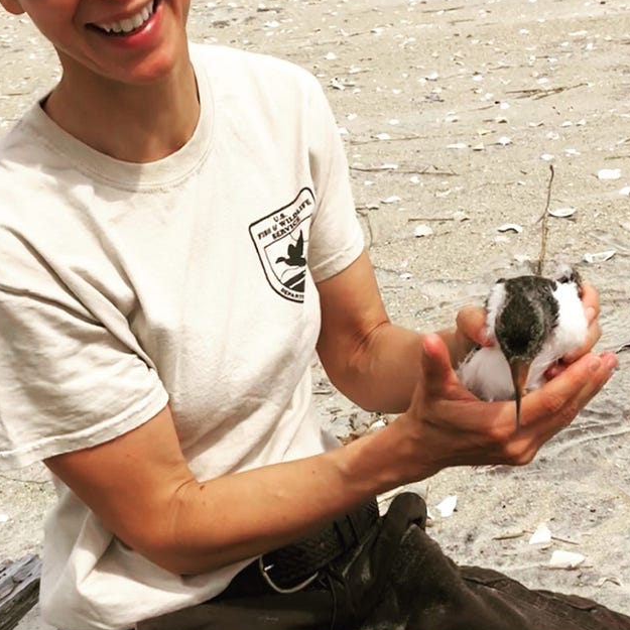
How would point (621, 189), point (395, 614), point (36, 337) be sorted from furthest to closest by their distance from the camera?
point (621, 189) → point (395, 614) → point (36, 337)

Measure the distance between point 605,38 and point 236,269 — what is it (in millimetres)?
7306

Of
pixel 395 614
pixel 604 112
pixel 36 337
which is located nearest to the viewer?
pixel 36 337

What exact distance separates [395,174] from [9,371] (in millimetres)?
4851

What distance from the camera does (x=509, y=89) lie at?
26.0 ft

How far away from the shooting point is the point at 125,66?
80.1 inches

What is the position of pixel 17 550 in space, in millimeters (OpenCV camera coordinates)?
(-985, 779, 3721)

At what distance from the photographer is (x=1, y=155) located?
6.76 ft

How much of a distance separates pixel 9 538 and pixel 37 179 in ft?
6.87

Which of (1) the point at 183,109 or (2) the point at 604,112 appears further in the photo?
(2) the point at 604,112

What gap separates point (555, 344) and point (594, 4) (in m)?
8.51

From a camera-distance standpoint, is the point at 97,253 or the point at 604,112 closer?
the point at 97,253

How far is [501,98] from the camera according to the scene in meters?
7.75

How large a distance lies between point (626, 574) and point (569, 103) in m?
4.71

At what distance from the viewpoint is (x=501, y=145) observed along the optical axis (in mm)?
6858

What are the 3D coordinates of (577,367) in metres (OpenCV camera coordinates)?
(0.45, 0.09, 1.95)

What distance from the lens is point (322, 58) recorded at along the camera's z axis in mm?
9162

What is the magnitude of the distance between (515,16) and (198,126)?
8177mm

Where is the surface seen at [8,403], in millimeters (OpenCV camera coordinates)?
(-540, 156, 1963)

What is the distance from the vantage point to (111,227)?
204 cm

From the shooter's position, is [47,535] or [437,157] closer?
[47,535]

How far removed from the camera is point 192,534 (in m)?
2.03

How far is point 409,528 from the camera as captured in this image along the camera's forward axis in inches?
93.2
